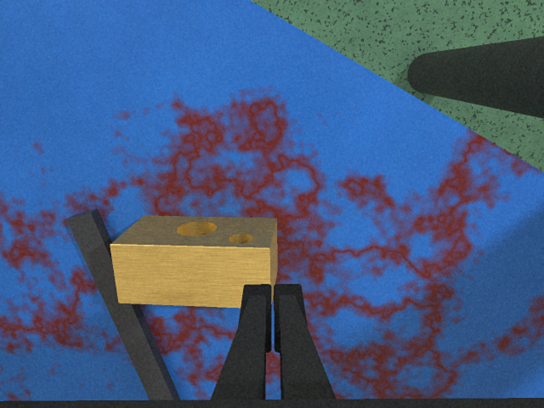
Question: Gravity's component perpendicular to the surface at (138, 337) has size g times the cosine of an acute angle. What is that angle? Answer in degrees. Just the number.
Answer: 0

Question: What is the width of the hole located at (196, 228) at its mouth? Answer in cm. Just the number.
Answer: 2.6

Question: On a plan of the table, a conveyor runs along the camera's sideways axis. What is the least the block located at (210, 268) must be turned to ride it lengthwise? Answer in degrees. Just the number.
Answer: 1

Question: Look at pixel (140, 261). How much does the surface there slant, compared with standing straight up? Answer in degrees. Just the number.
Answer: 90

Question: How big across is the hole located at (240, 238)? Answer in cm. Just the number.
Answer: 1.5

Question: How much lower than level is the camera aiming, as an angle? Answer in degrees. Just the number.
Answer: 71

